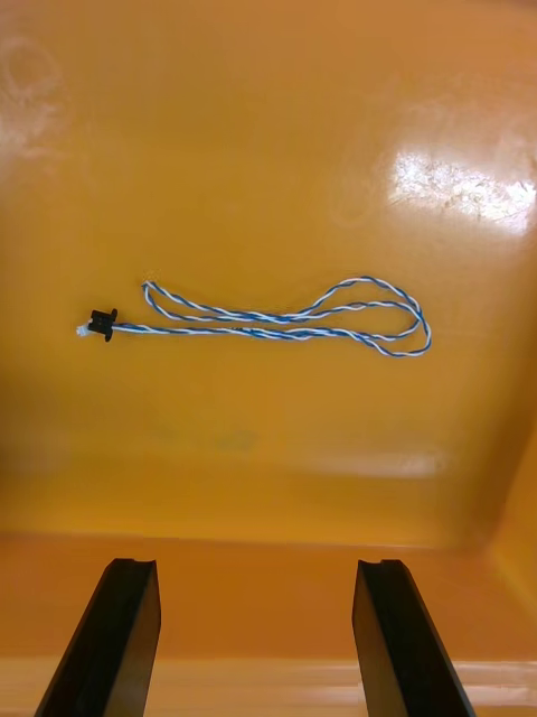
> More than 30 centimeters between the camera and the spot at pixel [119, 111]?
nope
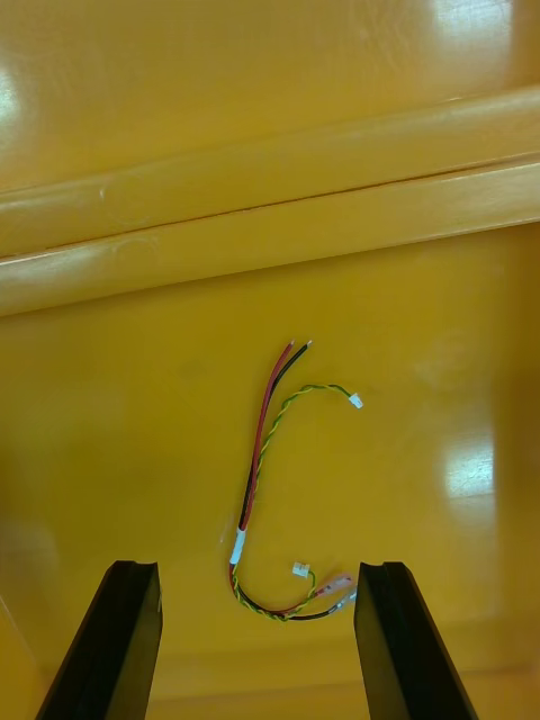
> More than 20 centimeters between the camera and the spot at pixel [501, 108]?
nope
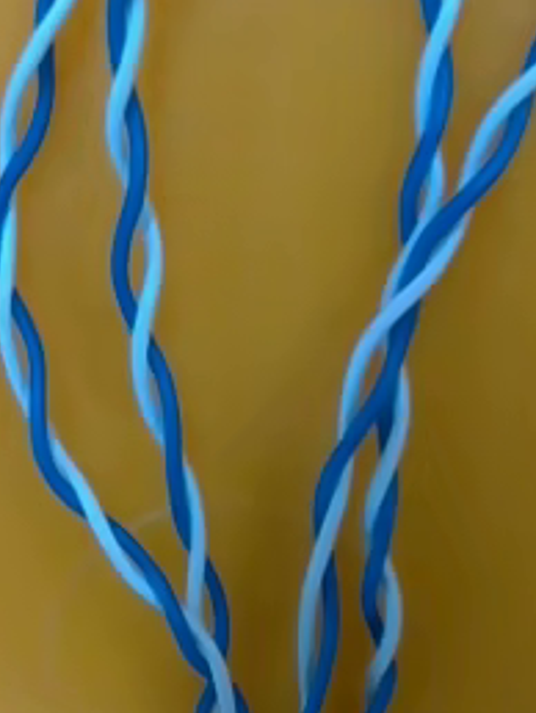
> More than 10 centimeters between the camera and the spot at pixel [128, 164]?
nope
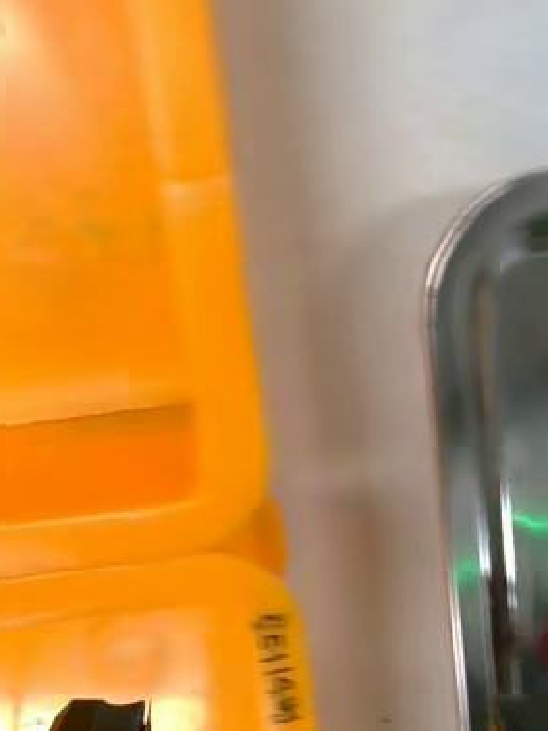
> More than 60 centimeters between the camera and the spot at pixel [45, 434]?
nope
